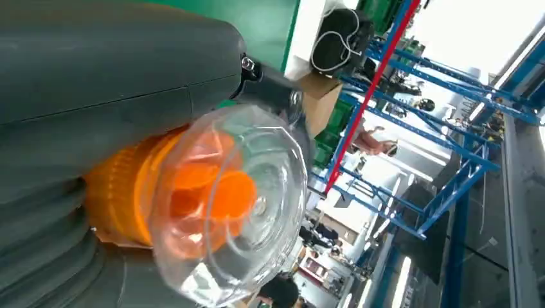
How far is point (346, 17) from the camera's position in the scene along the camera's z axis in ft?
3.049
